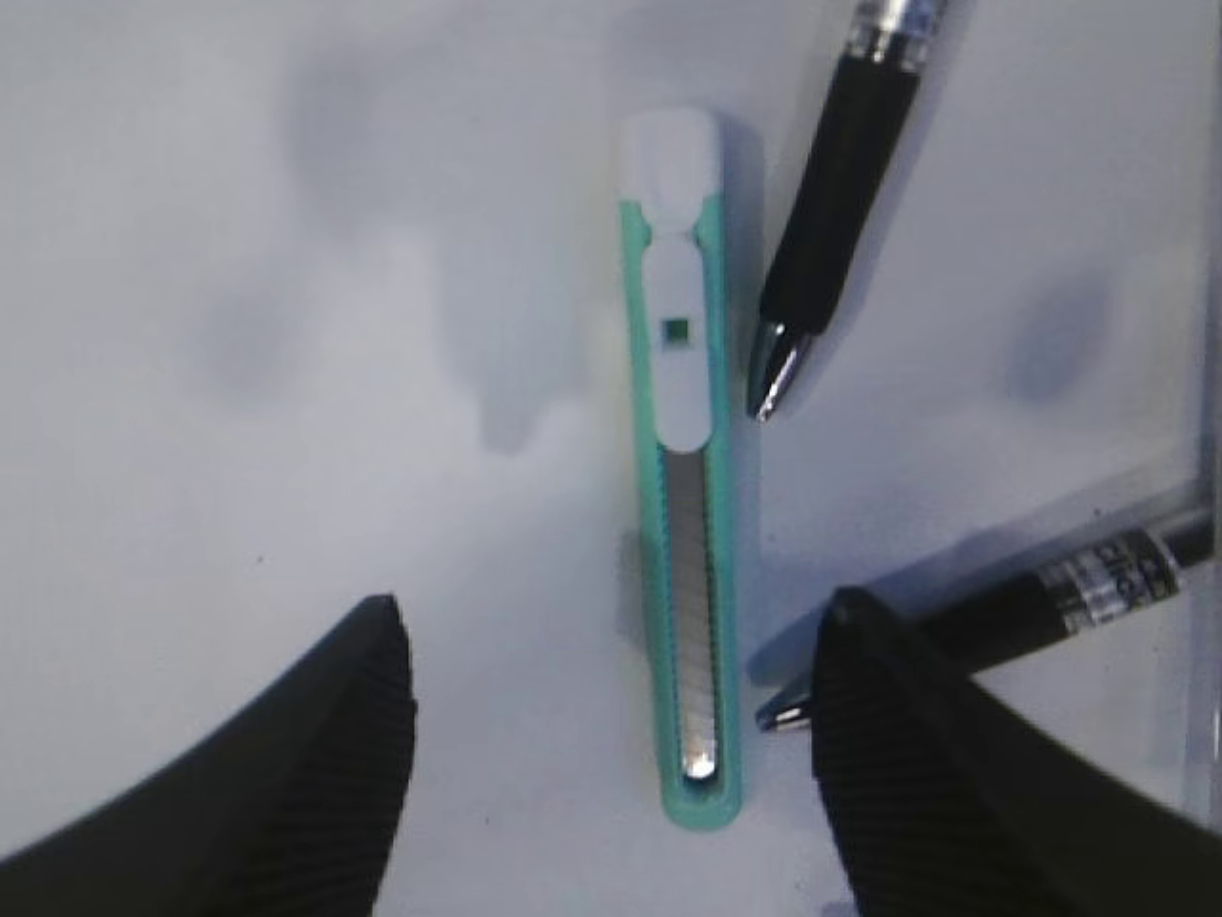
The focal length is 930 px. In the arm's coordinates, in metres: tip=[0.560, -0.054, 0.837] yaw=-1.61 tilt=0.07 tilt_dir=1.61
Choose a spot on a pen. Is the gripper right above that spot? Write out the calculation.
Pen: pixel (881, 65)
Going straight down, the gripper lands at: (619, 464)
Gap right in the image ≈ 0.037 m
Gap up in the image ≈ 0.064 m
Image right, in the arm's axes = (cos(yaw), sin(yaw)) = (cos(-1.61), sin(-1.61)) = (-0.039, -0.999)
Image up, in the arm's axes = (-sin(yaw), cos(yaw)) = (0.999, -0.039)
Move = gap right × image right + gap up × image up = 0.037 × (-0.039, -0.999) + 0.064 × (0.999, -0.039) = (0.062, -0.039) m
Goal = tip + move = (0.560, -0.054) + (0.062, -0.039) = (0.622, -0.093) m
Distance to move = √(0.062² + (-0.039)²) = 0.073 m
Lined up (within 0.02 m)? 0.073 ≥ 0.02, so no
